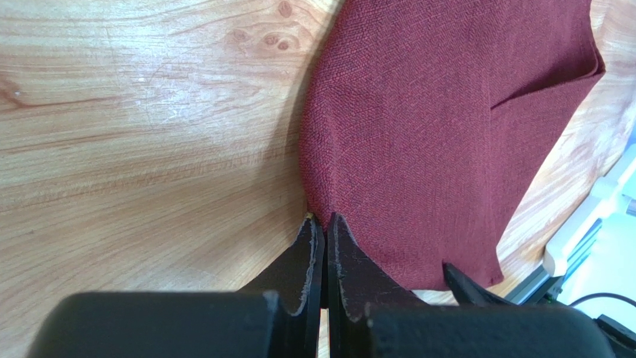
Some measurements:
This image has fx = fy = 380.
distance camera to the spot at (536,216) = 40.1 cm
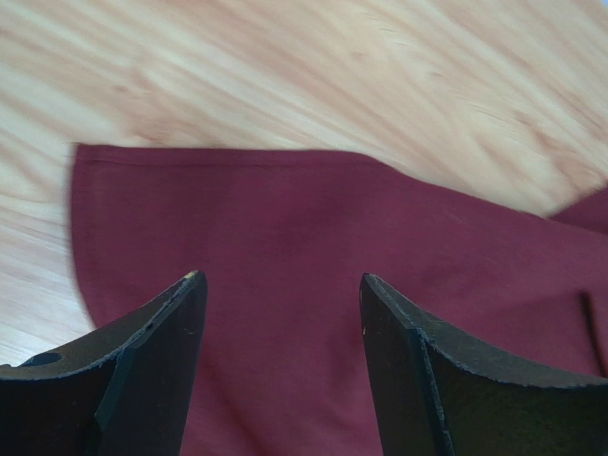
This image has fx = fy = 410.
distance camera to the spot at (42,268) = 20.8 cm
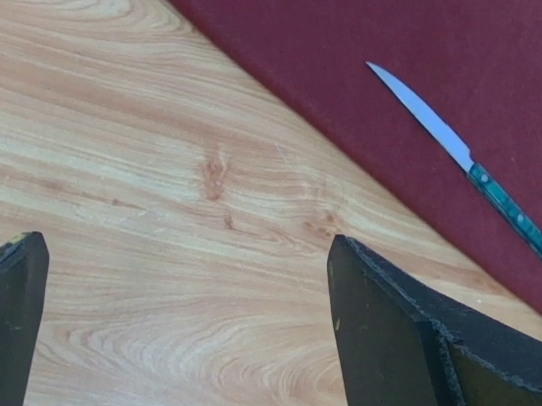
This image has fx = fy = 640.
distance camera to the spot at (344,229) = 46.0 cm
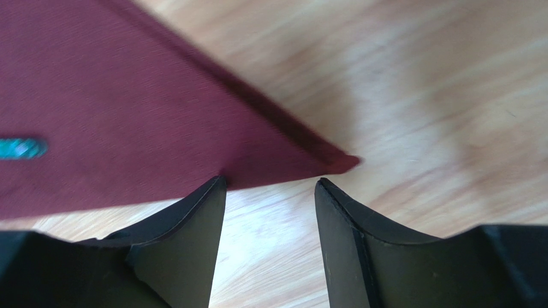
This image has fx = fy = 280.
distance camera to the spot at (26,223) = 21.1 cm
